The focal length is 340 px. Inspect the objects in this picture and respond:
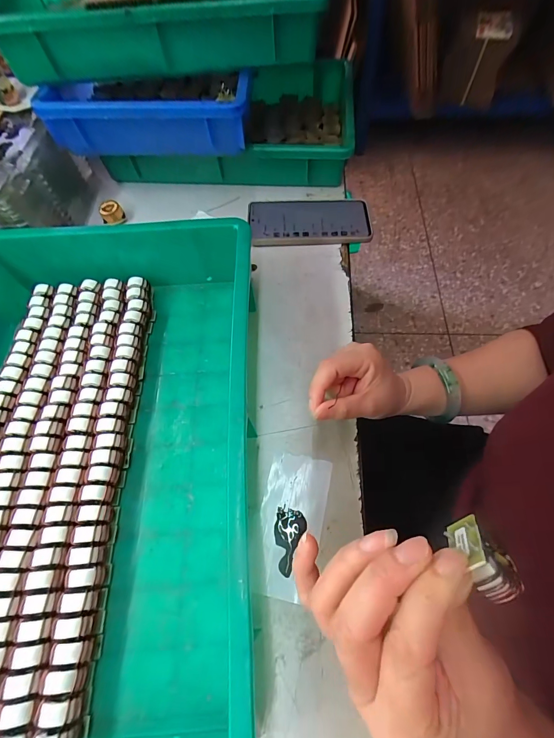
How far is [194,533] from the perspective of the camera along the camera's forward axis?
0.290m

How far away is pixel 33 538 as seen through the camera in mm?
274

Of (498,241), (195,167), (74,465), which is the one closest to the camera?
(74,465)

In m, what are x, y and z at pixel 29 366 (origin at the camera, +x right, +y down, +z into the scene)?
(-0.245, -0.001, 0.356)

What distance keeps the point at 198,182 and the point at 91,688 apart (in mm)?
579

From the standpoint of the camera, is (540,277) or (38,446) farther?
(540,277)

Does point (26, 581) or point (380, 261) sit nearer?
point (26, 581)

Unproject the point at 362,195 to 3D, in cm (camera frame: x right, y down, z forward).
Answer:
(45.1, -89.8, 179.5)

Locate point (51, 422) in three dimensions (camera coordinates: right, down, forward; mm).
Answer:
(-202, 50, 321)

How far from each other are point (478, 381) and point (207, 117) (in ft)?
1.348

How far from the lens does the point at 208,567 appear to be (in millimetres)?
274

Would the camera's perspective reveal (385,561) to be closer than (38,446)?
Yes

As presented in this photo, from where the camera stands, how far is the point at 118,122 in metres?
0.422

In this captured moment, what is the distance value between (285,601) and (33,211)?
0.507 m

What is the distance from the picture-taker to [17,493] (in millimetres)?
292

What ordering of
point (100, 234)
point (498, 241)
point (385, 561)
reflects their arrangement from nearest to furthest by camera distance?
point (385, 561) < point (100, 234) < point (498, 241)

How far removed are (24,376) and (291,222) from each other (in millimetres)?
352

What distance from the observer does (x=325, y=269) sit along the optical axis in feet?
1.426

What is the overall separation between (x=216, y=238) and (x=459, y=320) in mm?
1179

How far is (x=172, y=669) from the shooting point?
0.244 meters

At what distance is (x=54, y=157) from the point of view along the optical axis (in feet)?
1.539

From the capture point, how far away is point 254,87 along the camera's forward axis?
566 mm

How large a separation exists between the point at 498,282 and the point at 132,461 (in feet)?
5.126
